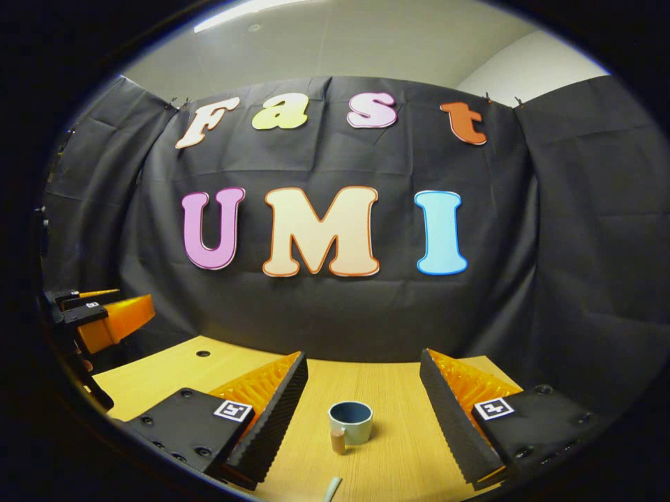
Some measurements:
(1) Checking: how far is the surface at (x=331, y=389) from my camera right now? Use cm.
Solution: around 47.6 cm
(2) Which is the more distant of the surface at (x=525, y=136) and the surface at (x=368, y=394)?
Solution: the surface at (x=525, y=136)
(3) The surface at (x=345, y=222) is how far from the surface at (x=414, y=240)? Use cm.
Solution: around 21.5 cm
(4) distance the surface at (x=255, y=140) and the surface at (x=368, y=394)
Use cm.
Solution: around 97.1 cm
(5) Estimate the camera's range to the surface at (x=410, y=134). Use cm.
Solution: around 67.2 cm
